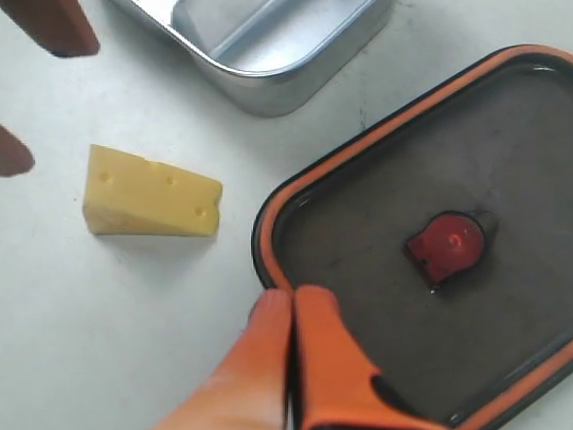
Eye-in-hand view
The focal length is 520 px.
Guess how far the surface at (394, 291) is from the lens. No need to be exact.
272 mm
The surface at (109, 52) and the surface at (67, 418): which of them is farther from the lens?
the surface at (109, 52)
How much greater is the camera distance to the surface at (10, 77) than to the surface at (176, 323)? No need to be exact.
57 mm
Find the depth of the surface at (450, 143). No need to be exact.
295 mm
